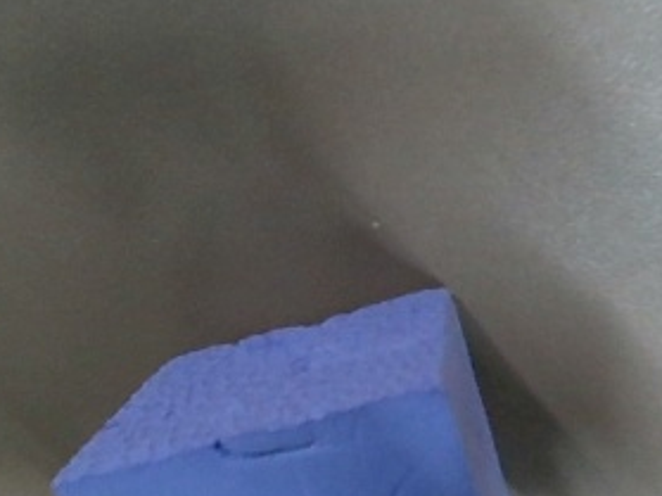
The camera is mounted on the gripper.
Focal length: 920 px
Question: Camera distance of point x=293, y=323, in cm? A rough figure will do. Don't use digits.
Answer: Eighteen centimetres

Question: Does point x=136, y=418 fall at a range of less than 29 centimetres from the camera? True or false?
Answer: True

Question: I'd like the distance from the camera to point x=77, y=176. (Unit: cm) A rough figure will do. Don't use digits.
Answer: Eighteen centimetres

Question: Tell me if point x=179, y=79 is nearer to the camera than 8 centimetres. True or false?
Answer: False

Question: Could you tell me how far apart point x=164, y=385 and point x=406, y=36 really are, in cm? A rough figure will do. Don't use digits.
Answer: Eight centimetres

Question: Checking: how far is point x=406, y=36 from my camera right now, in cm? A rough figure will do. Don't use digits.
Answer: Seventeen centimetres

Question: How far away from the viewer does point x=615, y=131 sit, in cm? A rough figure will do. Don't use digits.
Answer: Seventeen centimetres

